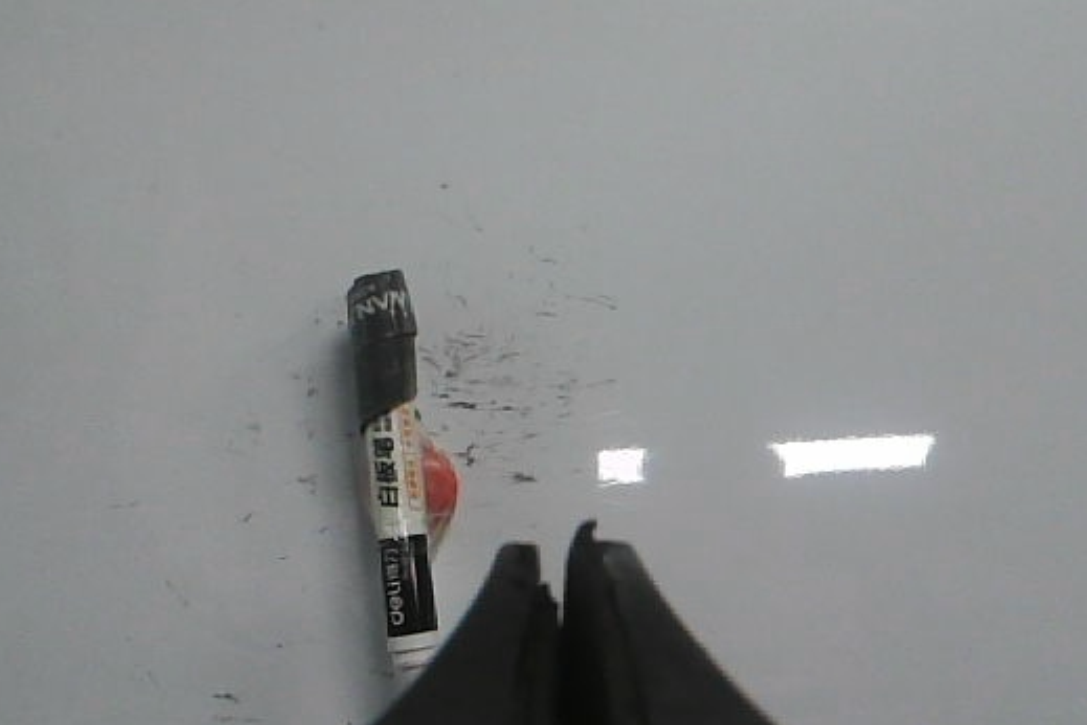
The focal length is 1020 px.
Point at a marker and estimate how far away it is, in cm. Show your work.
Pixel: (382, 319)
Edges: (369, 474), (423, 468)
Apparent size = √((423 − 369)² + (474 − 468)²) = 54 px
Real size ≈ 1.6 cm
Depth = focal length × real size ÷ apparent size = 1020 × 1.6 ÷ 54 = 30.2 cm
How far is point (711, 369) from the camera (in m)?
0.34
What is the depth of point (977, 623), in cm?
32.8
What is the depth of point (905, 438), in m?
0.34
